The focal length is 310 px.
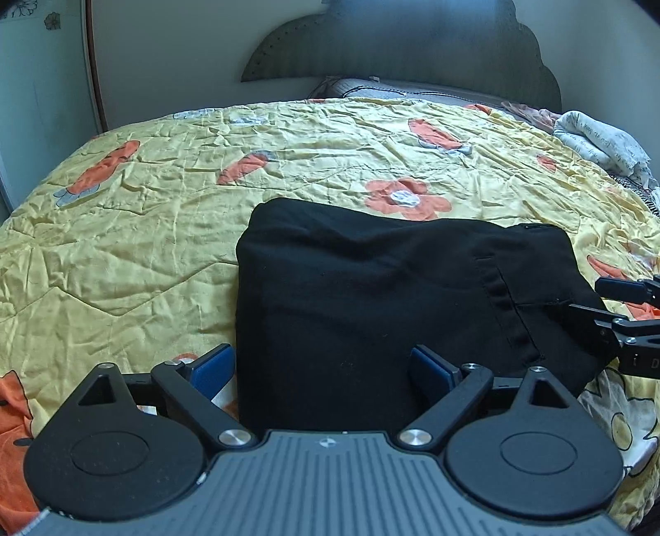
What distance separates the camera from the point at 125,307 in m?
0.199

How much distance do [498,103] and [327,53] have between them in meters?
0.953

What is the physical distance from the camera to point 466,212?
0.307 metres

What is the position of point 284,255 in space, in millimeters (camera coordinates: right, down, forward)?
(-27, -14, 196)

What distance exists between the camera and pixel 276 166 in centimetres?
37.3

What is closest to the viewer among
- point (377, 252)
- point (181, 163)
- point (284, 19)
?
point (377, 252)

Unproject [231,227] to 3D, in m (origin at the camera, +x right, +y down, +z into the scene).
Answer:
(-0.088, -0.046, 0.275)

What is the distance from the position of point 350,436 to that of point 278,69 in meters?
1.491

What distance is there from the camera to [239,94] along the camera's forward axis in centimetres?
121.5

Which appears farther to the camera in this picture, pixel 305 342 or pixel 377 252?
pixel 377 252

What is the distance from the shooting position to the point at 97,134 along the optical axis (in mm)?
1052

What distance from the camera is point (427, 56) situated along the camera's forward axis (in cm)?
120.5

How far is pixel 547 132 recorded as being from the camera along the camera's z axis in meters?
0.907

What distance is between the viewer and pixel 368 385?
0.472 ft

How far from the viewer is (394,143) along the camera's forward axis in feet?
1.472

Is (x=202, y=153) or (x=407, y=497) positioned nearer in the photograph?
(x=407, y=497)

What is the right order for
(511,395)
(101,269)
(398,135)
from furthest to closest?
(398,135), (101,269), (511,395)

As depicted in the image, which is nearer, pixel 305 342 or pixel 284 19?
pixel 305 342

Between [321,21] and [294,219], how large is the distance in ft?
4.476

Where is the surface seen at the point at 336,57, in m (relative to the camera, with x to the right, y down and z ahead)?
(0.047, -1.017, 1.167)

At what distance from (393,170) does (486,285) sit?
0.246 meters

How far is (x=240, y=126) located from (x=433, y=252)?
0.472 meters

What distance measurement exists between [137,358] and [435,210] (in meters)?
0.305
